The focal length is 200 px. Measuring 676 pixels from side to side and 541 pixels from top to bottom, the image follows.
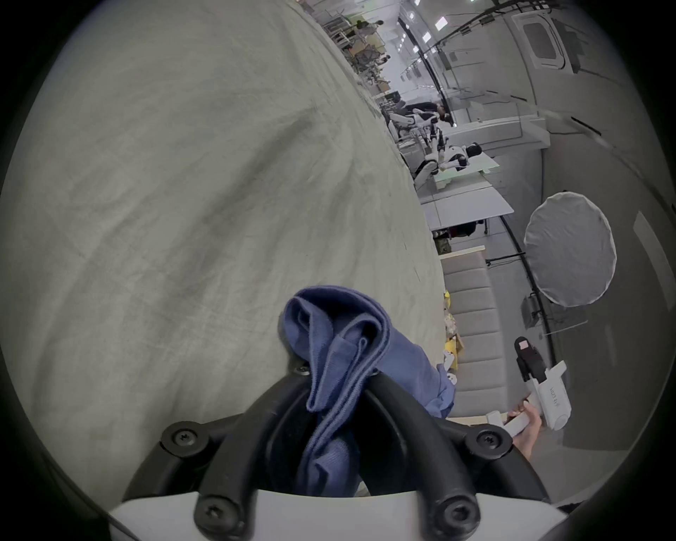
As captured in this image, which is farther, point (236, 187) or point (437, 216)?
point (437, 216)

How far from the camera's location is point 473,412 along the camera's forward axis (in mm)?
695

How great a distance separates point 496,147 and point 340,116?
6.791 meters

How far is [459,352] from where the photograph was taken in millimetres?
924

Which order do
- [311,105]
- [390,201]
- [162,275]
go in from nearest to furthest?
[162,275], [311,105], [390,201]

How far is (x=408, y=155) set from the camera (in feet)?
11.229

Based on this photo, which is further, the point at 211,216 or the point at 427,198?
the point at 427,198

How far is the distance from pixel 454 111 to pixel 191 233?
769.8cm

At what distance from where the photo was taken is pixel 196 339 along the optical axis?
6.9 cm

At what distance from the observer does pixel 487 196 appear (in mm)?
2655

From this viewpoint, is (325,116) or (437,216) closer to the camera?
(325,116)

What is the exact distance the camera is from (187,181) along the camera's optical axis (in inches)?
2.85

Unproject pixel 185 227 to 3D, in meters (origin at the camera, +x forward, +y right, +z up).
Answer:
(0.072, -0.068, 0.020)

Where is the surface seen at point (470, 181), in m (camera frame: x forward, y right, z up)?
(3.195, 2.646, 1.789)

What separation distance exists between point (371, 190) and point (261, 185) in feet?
0.782

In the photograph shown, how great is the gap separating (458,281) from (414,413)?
1416mm

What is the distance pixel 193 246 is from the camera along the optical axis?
74mm

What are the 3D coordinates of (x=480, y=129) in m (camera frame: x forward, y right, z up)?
(3.678, 3.934, 3.909)

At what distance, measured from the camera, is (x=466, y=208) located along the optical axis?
9.038 ft

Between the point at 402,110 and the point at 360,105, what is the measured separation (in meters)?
4.126

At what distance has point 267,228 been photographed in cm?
11.2

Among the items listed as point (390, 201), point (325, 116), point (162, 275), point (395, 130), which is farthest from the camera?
point (395, 130)

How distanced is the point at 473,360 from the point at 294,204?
1210 millimetres
